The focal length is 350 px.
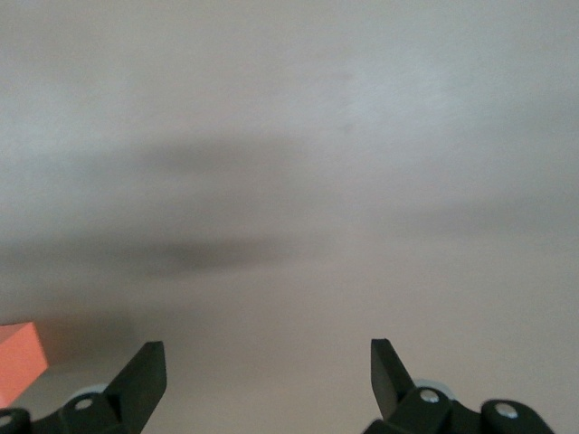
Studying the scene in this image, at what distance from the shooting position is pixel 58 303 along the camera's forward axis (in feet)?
1.282

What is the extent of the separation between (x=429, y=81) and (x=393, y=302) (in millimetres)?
234

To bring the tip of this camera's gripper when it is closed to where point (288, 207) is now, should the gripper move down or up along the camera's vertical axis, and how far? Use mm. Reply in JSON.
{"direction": "up", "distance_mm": 71}

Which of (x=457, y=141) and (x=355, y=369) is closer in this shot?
(x=457, y=141)

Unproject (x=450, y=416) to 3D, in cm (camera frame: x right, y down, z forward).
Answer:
(4.4, 5.6, 9.7)

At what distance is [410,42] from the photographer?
326 millimetres

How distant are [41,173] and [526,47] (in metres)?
0.492

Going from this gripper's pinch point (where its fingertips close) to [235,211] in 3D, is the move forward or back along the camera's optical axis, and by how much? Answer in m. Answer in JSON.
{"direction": "forward", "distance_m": 0.202}

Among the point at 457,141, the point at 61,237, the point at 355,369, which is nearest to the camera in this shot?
the point at 457,141

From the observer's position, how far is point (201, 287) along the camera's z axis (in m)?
0.387

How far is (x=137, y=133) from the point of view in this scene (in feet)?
1.134

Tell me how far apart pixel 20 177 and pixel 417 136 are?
40.6 cm

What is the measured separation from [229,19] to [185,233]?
0.701 ft

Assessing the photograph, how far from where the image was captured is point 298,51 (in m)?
0.327

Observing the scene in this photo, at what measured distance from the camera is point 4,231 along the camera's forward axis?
37.0 cm

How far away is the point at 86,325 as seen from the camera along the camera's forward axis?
1.304 ft

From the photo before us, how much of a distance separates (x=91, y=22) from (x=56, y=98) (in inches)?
3.14

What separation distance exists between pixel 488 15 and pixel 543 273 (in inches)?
10.81

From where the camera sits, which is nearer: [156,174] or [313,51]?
[313,51]

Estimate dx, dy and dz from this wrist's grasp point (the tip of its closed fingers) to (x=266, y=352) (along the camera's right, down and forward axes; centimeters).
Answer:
(-1.9, 9.7, 24.4)

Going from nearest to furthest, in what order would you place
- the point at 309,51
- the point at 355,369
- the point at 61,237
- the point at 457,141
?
the point at 309,51, the point at 457,141, the point at 61,237, the point at 355,369

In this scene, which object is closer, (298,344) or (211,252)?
(211,252)

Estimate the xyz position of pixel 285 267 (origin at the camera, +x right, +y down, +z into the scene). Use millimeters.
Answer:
(-7, 53, 382)

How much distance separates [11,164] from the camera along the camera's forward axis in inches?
13.87

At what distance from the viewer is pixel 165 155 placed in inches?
13.83

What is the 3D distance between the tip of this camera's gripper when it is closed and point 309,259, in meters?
0.218

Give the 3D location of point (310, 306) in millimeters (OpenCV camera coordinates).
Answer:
(21, 100, 394)
